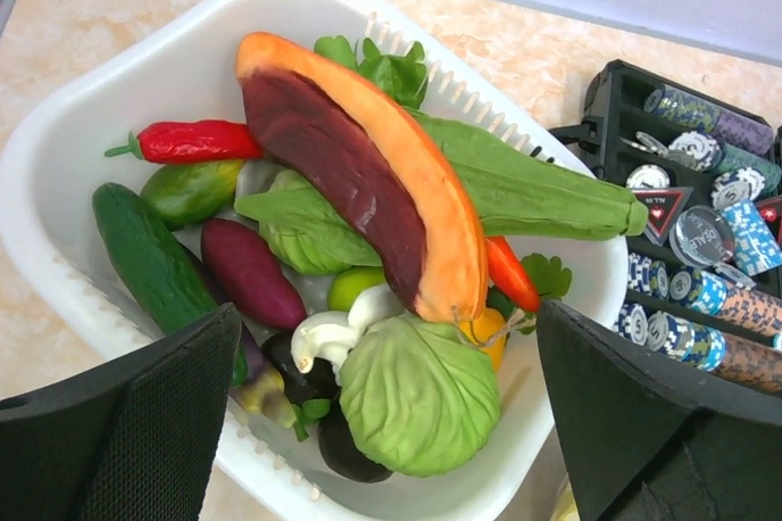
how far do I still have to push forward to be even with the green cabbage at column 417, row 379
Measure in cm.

4 cm

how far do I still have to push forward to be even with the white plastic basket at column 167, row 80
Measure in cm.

22 cm

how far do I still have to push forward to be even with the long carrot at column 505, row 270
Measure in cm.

15 cm

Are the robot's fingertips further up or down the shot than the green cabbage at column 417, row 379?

up

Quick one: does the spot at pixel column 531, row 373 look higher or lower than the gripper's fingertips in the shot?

lower

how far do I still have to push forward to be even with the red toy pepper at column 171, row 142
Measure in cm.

19 cm

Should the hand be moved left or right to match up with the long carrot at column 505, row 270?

right

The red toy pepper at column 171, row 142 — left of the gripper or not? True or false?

true

